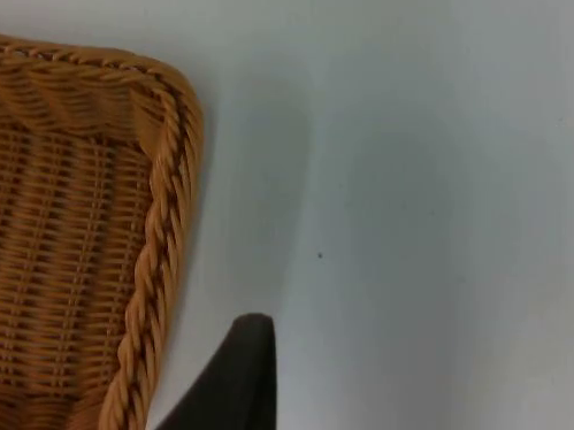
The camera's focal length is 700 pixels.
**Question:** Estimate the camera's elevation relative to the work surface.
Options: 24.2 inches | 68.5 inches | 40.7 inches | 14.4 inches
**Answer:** 14.4 inches

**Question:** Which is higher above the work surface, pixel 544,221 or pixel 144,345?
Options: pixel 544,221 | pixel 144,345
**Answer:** pixel 144,345

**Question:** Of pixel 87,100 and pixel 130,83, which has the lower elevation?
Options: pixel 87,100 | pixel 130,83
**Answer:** pixel 87,100

